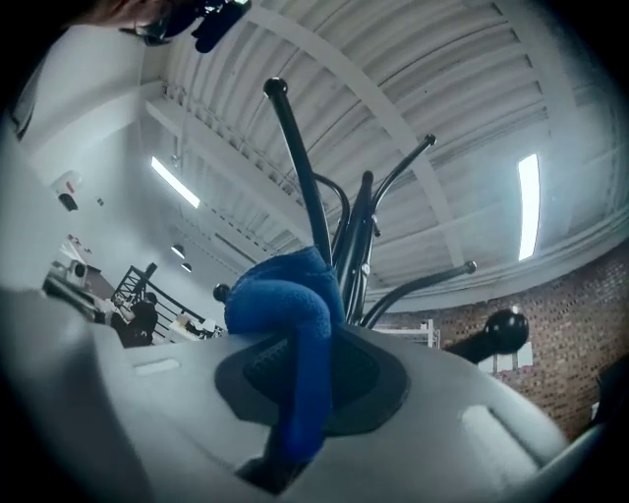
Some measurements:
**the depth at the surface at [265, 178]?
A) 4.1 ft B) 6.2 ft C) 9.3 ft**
B)

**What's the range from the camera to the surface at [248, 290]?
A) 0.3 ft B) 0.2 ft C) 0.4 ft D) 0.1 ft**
A)

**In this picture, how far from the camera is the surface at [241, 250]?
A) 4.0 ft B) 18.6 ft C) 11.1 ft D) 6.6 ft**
C)

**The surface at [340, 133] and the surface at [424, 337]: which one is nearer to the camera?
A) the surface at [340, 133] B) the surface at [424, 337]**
A)

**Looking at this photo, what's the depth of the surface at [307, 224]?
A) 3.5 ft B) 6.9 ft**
B)

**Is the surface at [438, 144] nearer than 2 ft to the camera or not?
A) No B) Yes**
A)

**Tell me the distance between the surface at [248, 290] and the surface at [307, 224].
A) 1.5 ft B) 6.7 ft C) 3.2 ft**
B)

